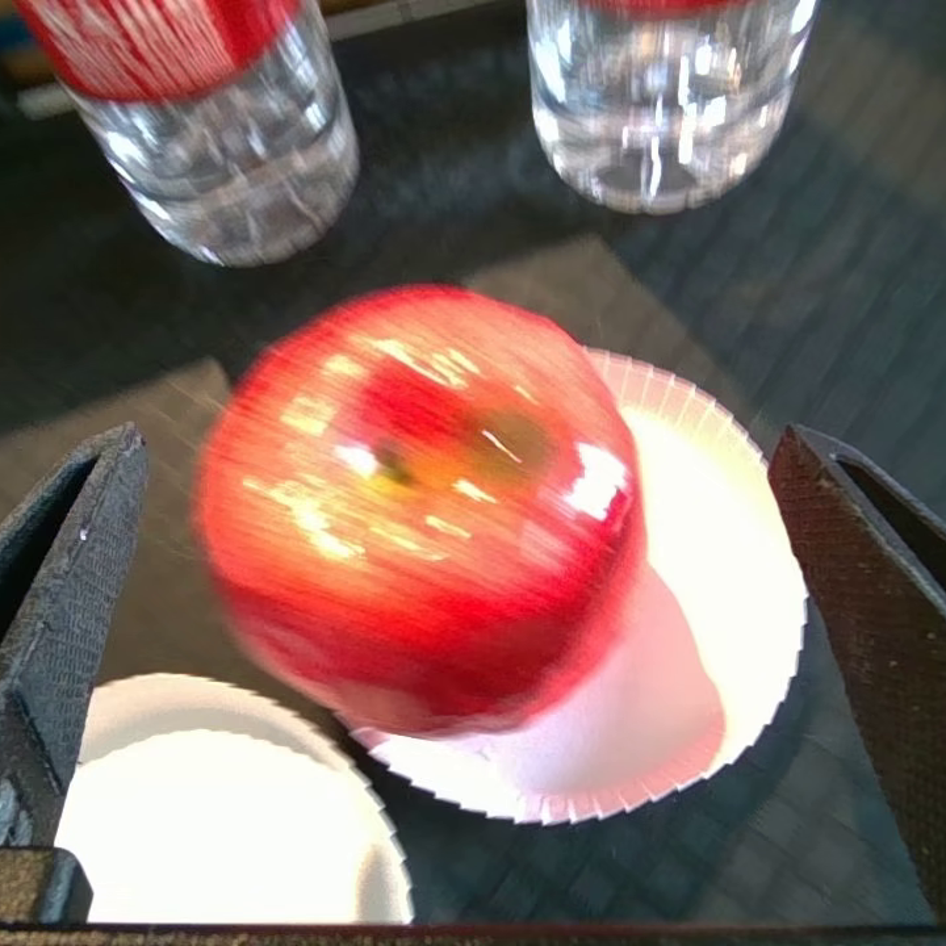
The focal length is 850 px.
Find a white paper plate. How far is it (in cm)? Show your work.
Position in the image: (668, 714)
Opposite edges: (506, 817), (745, 432)
Apparent size = sqrt((745 - 506)^2 + (817 - 432)^2) = 453 px
Real size ≈ 9.8 cm
Distance from the camera = focal length * real size / apparent size = 850 * 9.8 / 453 = 18.4 cm
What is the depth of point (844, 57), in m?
0.236
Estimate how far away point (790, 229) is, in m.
0.218
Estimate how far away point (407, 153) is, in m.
0.252
